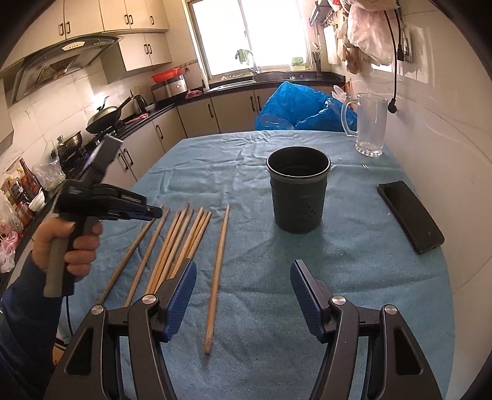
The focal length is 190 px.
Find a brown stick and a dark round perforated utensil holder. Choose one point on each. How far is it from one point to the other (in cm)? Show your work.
Brown stick: pixel (212, 306), depth ≈ 20.3 cm
Dark round perforated utensil holder: pixel (298, 170), depth ≈ 26.4 cm
Gap across the image ≈ 20.9 cm
Depth gap = 26.4 − 20.3 = 6.1 cm
Total distance = √(gap across the image² + depth gap²) = √(20.9² + 6.1²) = 21.8 cm
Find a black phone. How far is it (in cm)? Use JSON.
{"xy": [392, 193], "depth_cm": 26.8}
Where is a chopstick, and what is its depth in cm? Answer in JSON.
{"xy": [140, 235], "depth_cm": 31.4}
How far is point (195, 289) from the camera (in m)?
0.230
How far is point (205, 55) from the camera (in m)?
1.542
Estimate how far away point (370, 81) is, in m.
0.569
